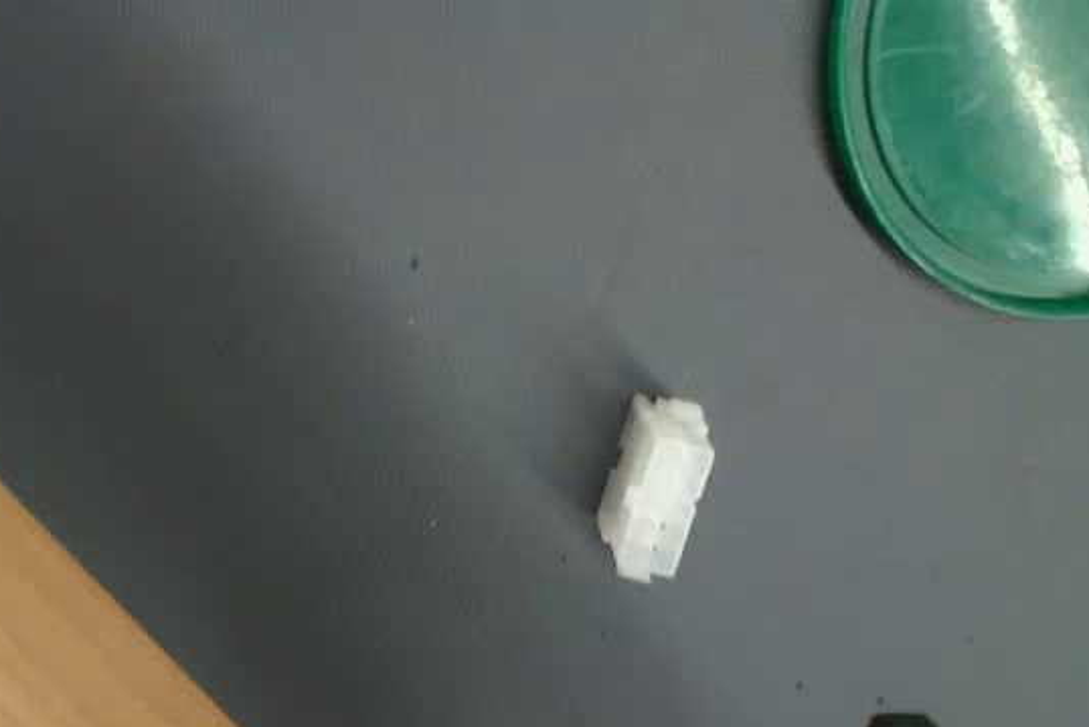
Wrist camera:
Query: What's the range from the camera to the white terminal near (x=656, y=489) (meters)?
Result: I'd estimate 0.197 m.
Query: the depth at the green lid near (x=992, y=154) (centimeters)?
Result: About 19.6 cm from the camera.
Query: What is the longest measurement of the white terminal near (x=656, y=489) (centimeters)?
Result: That's around 3.0 cm.
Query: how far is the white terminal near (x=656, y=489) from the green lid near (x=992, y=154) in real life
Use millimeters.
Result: ~75 mm
